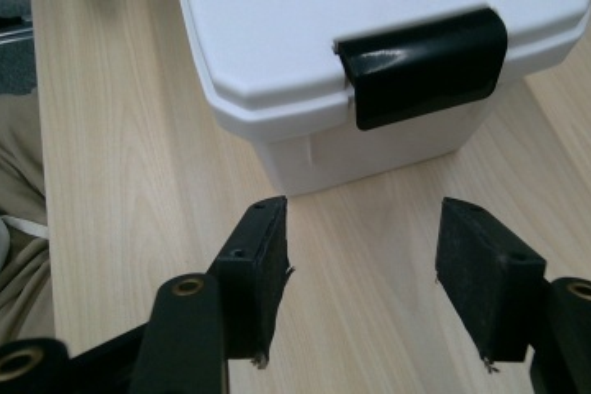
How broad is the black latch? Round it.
4 cm

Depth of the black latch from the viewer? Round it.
14 cm

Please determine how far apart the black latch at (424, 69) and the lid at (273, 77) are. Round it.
6 cm

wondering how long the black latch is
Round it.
7 cm

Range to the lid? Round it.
14 cm

